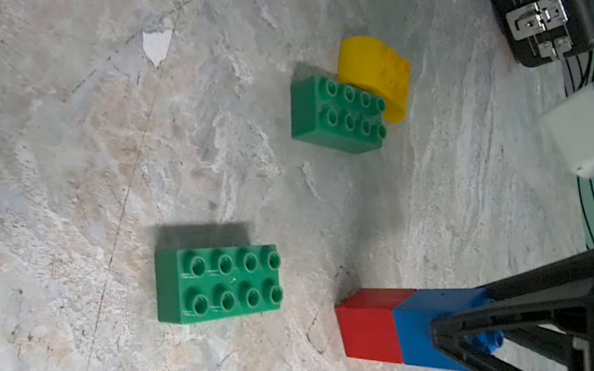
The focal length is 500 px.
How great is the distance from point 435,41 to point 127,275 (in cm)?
33.6

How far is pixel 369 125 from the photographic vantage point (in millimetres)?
330

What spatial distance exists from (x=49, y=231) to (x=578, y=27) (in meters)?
0.51

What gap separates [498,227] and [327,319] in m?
0.25

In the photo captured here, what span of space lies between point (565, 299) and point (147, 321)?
17.8cm

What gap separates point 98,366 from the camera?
0.650 ft

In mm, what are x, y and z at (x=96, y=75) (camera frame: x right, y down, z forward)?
(-92, -47, 218)

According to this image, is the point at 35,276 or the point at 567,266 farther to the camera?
the point at 567,266

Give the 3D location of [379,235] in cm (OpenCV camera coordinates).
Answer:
(5.3, 3.5, 36.9)

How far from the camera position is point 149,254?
22.6cm

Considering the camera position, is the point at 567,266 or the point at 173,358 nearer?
the point at 173,358

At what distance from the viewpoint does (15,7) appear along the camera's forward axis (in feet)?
0.64

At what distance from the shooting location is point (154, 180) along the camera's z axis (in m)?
0.23

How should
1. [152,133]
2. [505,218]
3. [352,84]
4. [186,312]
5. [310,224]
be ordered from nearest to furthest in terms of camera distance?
[186,312]
[152,133]
[310,224]
[352,84]
[505,218]

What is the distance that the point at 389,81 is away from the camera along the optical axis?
1.174 feet

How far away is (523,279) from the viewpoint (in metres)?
0.28

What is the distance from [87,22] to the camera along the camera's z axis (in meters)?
0.22

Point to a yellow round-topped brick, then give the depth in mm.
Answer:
(373, 76), 351 mm
